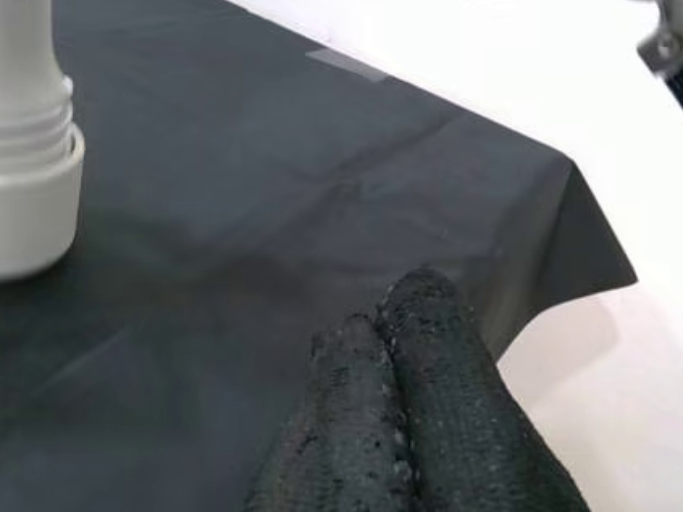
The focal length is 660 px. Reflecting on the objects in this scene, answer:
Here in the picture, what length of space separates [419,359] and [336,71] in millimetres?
452

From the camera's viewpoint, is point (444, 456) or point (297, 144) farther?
point (297, 144)

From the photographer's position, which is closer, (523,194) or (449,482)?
(449,482)

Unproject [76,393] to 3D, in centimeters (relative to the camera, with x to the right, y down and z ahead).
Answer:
(-7.7, 4.0, 19.0)

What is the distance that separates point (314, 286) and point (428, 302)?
0.18 meters

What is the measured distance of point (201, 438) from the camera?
0.19 m

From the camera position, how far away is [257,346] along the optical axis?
0.23 m

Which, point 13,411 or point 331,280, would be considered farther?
point 331,280

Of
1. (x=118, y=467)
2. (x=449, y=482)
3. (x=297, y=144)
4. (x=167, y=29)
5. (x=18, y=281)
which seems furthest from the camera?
(x=167, y=29)

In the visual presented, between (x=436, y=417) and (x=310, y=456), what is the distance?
13mm

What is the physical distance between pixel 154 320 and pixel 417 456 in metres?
0.17

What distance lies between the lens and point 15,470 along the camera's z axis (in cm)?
16.6

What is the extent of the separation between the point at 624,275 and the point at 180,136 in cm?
31.3

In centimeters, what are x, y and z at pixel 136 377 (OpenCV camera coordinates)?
(-6.3, 3.7, 20.1)

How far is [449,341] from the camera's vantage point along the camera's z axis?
0.248 ft

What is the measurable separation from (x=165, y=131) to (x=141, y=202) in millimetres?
74

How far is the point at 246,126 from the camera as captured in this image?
371 mm

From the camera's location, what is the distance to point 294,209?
308 mm

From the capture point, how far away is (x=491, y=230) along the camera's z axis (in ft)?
1.13

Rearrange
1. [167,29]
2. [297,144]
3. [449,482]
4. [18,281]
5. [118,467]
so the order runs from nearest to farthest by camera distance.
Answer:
[449,482]
[118,467]
[18,281]
[297,144]
[167,29]

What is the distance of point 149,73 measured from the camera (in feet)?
1.31

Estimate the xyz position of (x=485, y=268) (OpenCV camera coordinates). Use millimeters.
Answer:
(68, 6, 313)

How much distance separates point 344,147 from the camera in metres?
0.38
